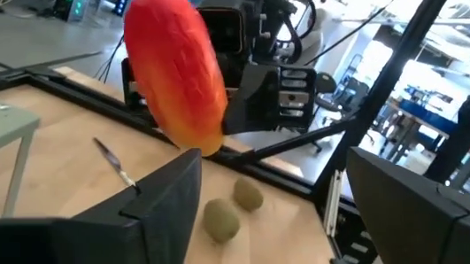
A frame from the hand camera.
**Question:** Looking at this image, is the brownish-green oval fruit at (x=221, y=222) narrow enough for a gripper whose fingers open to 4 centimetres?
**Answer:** no

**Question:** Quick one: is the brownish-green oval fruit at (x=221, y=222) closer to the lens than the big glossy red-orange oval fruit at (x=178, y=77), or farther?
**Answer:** farther

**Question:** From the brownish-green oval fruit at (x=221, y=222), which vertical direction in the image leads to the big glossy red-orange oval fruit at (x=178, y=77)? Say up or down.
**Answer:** up

